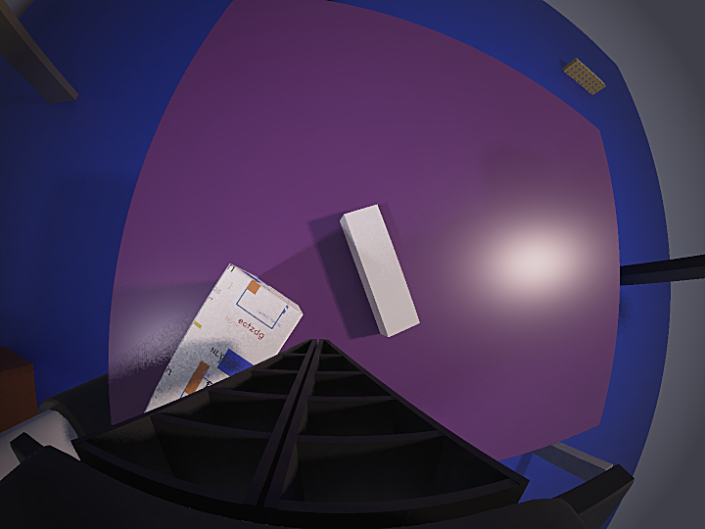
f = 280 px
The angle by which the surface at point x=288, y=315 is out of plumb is 90 degrees.
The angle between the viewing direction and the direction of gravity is 14 degrees.
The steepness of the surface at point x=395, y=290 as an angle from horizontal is 0 degrees.
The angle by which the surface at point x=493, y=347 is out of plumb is 90 degrees.
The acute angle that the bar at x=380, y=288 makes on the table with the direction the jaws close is 70 degrees.
